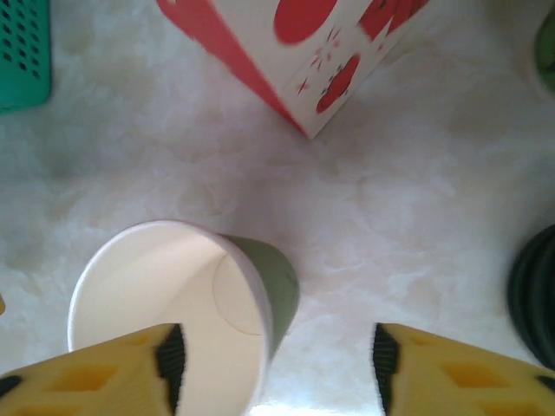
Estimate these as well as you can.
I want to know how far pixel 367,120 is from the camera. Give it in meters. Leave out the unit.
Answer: 0.218
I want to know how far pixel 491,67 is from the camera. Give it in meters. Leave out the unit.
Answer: 0.199
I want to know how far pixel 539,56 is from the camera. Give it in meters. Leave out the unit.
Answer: 0.172
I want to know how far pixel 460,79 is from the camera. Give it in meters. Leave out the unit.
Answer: 0.204
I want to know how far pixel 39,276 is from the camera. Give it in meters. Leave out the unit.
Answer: 0.289
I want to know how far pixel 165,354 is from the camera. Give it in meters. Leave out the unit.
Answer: 0.081
